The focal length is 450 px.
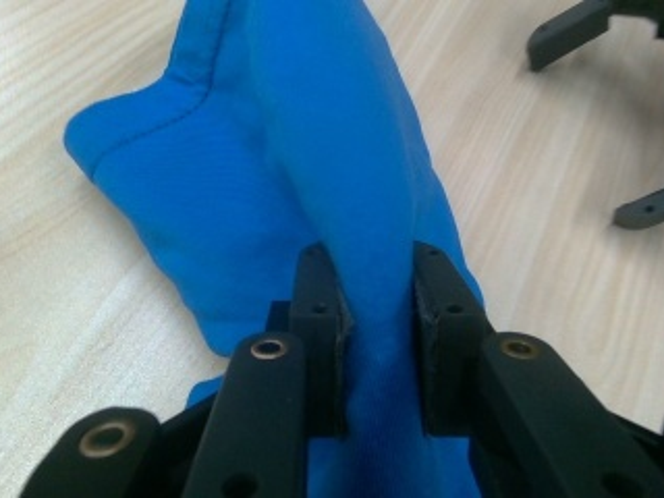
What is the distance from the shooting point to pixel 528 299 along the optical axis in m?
0.181

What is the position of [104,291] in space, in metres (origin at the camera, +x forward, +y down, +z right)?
(0.142, 0.014, -0.073)

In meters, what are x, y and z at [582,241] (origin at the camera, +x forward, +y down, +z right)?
(0.201, -0.003, 0.111)

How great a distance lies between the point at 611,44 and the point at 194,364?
30.0 centimetres

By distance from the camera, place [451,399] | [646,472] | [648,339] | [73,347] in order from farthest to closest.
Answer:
[648,339]
[73,347]
[451,399]
[646,472]

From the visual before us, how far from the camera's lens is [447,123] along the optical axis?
0.212 m

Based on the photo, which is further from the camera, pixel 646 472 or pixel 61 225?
pixel 61 225

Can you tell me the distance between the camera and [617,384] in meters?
0.174

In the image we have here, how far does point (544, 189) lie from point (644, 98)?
0.369 ft

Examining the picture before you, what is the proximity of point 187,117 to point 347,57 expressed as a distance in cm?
9.0

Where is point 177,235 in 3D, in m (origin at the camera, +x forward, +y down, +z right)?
(0.135, -0.004, -0.047)

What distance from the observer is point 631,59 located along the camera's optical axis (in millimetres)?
274

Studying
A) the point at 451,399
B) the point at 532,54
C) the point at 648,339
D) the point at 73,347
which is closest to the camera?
the point at 451,399

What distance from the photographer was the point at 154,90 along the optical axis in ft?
0.554

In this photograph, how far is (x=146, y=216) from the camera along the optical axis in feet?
0.445

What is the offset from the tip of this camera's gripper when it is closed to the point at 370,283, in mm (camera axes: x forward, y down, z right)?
(-26, -1, -1)

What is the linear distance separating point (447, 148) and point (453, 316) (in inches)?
5.77

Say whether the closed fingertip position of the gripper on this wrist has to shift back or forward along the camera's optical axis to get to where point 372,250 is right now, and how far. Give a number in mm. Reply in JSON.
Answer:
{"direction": "back", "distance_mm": 25}

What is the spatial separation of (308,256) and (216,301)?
45 millimetres

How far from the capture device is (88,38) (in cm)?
18.2

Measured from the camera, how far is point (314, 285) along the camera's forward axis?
0.088 metres

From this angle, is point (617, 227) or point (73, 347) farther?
point (617, 227)

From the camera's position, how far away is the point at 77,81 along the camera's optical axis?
0.172 meters

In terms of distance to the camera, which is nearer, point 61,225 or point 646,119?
point 61,225

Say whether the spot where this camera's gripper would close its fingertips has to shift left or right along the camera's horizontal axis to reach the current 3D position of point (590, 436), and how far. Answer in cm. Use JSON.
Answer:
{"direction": "right", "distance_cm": 2.2}

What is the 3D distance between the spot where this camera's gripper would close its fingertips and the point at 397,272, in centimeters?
2.4

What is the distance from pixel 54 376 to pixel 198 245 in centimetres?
5.6
